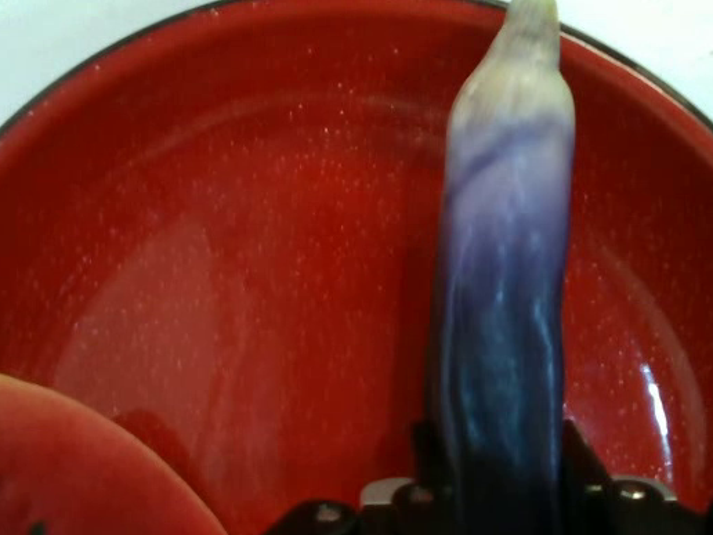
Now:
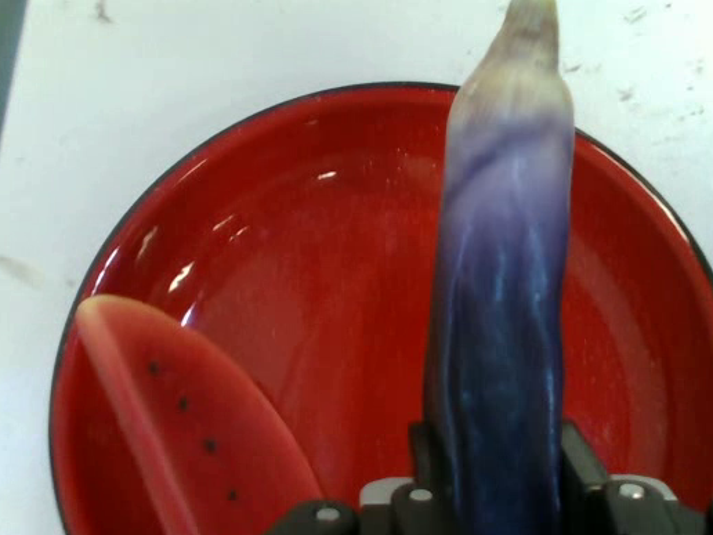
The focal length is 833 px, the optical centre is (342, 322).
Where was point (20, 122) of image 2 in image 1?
out of view
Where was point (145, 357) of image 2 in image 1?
out of view
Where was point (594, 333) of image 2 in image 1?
[631, 338]
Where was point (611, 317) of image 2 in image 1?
[654, 315]
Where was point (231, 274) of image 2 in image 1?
[109, 279]
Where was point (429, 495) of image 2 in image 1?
on the gripper
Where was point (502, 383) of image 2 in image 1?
moved
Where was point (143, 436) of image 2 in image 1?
out of view
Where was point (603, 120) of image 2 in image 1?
[623, 27]
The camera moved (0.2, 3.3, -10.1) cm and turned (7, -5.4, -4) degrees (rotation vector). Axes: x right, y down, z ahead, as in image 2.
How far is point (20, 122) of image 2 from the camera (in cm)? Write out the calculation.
Same point in image 1: out of view, so can't triangulate
Estimated depth ~ 38.7 cm
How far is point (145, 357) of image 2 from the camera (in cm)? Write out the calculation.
Same point in image 1: out of view, so can't triangulate
Estimated depth ~ 27.2 cm
